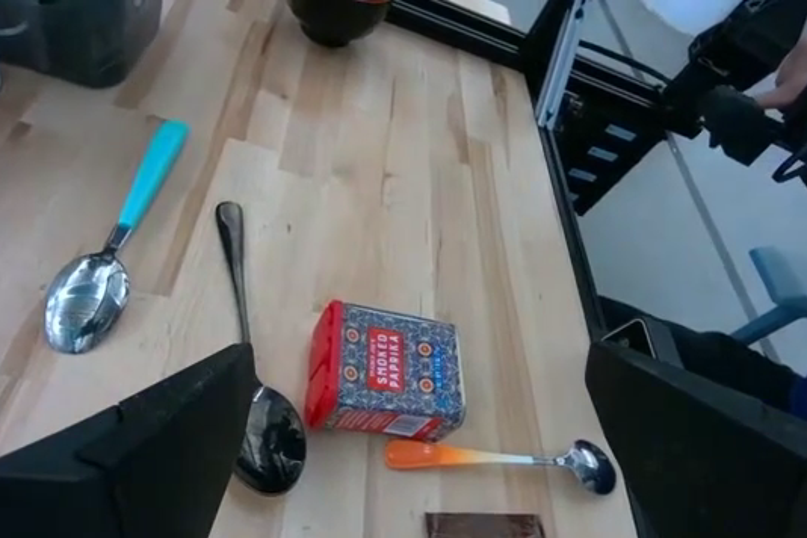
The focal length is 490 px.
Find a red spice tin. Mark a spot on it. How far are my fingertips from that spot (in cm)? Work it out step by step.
Where the fingertips would meet: pixel (422, 362), depth ≈ 11.0 cm
Red spice tin: pixel (387, 367), depth ≈ 27.2 cm
Ahead = object depth − fingertip depth = 27.2 − 11.0 = 16.2 cm
Right of the fingertips ≈ -0.5 cm
Down from the fingertips ≈ 3.2 cm
Straight-line distance = √(ahead² + right² + down²) = √(16.2² + (-0.5)² + 3.2²) = 16.5 cm
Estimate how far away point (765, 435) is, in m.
0.064
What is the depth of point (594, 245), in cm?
193.4
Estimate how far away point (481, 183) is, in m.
0.470
